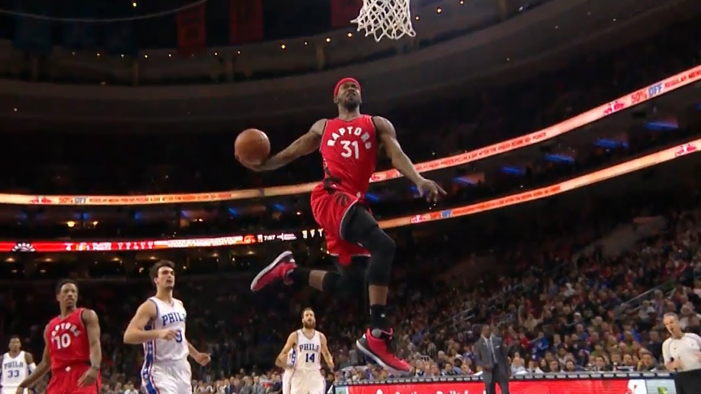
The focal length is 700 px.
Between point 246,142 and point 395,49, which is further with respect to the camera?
point 395,49

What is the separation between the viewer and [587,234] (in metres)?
22.9

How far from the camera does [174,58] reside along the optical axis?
30844mm

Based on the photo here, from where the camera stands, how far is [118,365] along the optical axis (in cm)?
2627

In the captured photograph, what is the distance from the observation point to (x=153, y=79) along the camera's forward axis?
102ft

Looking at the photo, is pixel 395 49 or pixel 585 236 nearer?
pixel 585 236

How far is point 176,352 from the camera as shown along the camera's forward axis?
6.14 meters

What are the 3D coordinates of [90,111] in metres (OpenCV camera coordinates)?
(-11.13, -3.65, 29.95)

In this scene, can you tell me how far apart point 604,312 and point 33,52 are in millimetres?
23808

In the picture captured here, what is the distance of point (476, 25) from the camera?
89.0 feet

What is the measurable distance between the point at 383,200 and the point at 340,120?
25.4 metres

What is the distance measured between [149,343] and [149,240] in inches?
1004

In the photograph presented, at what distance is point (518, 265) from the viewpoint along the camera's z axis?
2342 centimetres

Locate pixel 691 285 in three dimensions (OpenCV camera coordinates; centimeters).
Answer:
(764, 198, 1566)

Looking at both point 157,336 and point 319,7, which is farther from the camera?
point 319,7

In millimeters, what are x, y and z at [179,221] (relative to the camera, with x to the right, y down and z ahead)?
(-7692, 1123, 31531)

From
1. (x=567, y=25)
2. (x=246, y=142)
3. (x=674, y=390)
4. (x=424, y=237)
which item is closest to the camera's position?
(x=246, y=142)

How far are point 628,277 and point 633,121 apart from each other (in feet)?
21.8

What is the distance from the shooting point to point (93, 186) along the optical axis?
3033 cm

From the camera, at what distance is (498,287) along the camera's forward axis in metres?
22.9

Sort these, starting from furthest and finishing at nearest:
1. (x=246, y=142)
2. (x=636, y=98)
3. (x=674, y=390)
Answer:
(x=636, y=98)
(x=674, y=390)
(x=246, y=142)

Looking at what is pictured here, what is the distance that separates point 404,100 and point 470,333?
13.0 metres

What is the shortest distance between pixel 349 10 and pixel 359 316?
11.7 meters
